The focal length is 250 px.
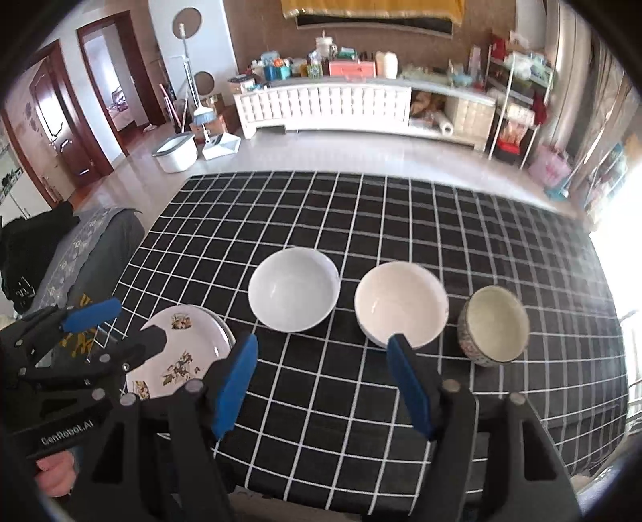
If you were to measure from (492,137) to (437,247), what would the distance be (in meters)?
1.510

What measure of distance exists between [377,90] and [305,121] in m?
0.515

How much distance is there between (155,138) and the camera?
195.1 centimetres

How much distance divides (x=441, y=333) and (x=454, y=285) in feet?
0.254

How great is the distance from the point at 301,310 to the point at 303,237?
13.6 cm

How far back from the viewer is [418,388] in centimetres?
7.2

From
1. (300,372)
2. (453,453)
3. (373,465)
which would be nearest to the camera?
(453,453)

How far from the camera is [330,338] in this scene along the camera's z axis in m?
0.291

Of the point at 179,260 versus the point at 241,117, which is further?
the point at 241,117

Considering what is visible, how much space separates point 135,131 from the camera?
2308 millimetres

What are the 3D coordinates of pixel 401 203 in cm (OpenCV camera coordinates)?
(14.1, -12.2, 41.6)

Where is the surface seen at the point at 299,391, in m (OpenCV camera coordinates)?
(-0.026, 0.136, 0.255)

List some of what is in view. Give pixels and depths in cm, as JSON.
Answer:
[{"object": "cream bowl", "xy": [401, 303], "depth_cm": 28.5}, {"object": "small patterned bowl", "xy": [493, 331], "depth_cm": 24.3}, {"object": "white bowl", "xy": [294, 288], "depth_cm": 30.7}]

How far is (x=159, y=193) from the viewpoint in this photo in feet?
4.115

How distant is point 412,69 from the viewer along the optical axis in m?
1.048

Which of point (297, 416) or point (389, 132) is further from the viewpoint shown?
point (389, 132)

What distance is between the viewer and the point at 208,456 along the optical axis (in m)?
0.043

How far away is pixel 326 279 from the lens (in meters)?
0.296
